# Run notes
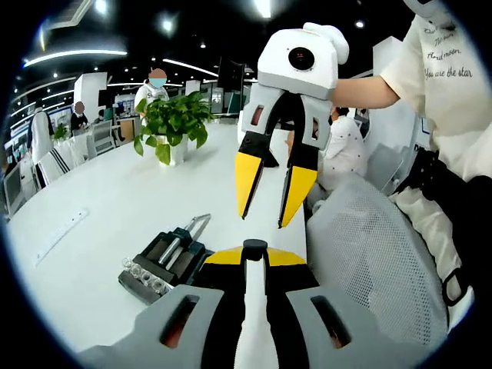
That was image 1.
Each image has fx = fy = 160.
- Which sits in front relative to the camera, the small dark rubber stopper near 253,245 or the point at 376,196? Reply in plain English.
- The closer one is the small dark rubber stopper near 253,245.
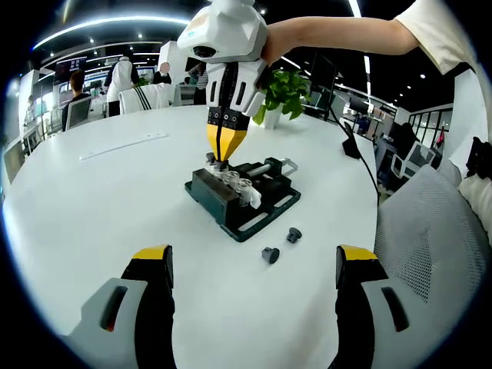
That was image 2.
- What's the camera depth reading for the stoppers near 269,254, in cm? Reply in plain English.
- That's 15.6cm.
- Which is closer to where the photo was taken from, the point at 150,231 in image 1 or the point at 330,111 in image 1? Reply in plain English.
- The point at 330,111 in image 1, it seems.
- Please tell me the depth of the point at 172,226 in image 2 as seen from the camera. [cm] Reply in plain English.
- 17.9cm or so.
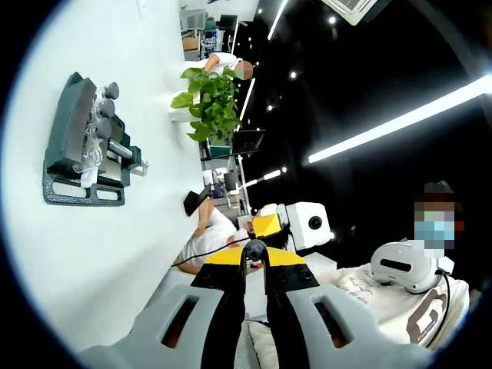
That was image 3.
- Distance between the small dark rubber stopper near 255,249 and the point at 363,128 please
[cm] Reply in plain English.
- roughly 291.0cm
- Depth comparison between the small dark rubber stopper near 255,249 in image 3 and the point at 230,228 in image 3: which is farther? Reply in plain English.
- It would be the point at 230,228 in image 3.
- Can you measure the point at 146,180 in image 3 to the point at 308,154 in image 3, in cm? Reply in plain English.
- It's about 365.1cm.
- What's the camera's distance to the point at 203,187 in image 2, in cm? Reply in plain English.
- Estimated at 20.1cm.
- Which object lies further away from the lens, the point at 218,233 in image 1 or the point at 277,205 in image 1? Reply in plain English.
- That would be the point at 277,205 in image 1.
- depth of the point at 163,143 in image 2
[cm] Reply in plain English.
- Looks like 39.2cm.
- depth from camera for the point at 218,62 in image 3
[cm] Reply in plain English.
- Close to 126.0cm.
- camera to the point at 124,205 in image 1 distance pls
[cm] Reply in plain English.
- I'd say 35.7cm.
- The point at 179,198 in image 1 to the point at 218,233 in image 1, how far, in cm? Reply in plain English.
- My estimate is 17.8cm.
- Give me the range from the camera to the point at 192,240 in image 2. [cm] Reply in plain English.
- The depth is 16.9cm.
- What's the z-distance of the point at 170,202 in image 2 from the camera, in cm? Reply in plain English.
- Approximately 21.3cm.
